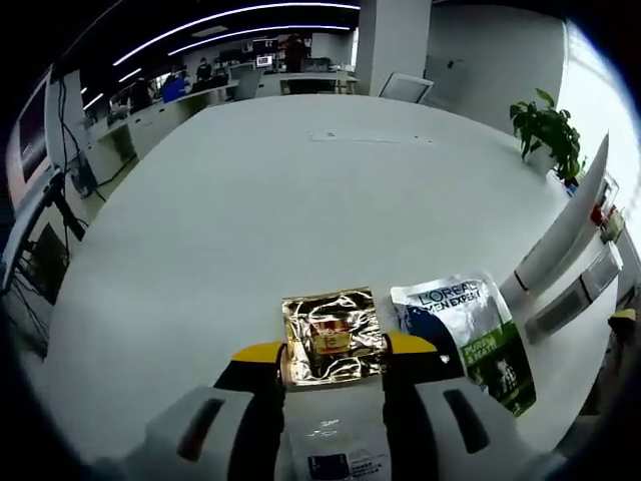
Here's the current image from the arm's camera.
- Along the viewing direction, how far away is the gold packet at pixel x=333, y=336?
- 12 cm
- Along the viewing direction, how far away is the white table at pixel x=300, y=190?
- 25 cm
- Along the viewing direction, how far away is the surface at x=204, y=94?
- 177 cm
